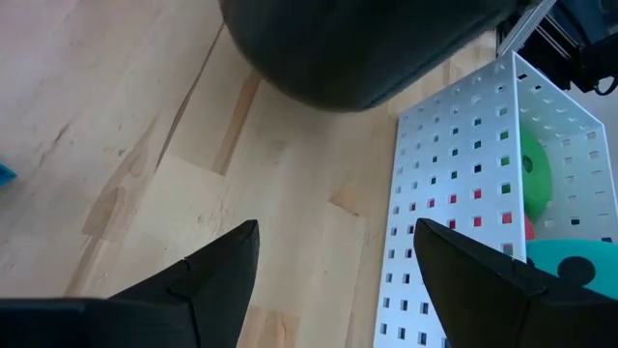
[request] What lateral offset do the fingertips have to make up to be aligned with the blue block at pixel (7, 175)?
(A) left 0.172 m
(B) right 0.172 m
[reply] (A) left 0.172 m
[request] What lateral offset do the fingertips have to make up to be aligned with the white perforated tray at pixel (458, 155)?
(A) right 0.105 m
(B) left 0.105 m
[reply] (A) right 0.105 m
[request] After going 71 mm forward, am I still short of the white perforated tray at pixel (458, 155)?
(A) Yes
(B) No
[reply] (A) Yes
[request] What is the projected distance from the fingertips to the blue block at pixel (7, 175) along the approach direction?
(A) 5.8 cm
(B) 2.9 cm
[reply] (A) 5.8 cm
